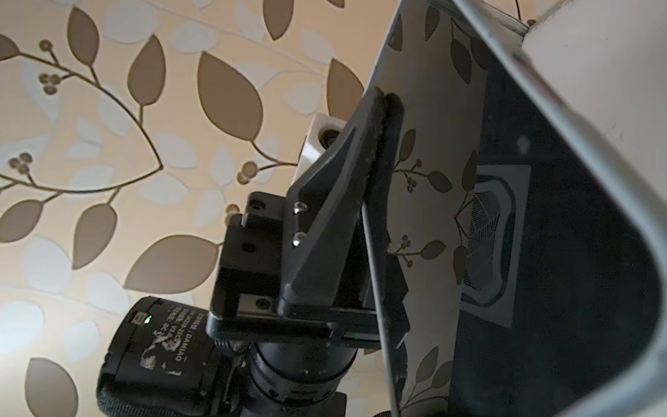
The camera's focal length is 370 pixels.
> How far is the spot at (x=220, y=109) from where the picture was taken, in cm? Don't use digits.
Seventy-one centimetres
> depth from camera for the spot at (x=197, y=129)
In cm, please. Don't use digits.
Seventy-one centimetres
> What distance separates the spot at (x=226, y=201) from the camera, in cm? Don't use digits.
Seventy-one centimetres
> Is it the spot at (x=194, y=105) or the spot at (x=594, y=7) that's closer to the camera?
The spot at (x=594, y=7)
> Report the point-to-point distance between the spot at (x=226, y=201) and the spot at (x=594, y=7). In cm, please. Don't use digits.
Sixty-five centimetres
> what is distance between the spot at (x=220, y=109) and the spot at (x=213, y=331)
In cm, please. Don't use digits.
Sixty-one centimetres
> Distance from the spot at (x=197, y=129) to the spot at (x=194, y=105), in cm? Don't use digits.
Four centimetres
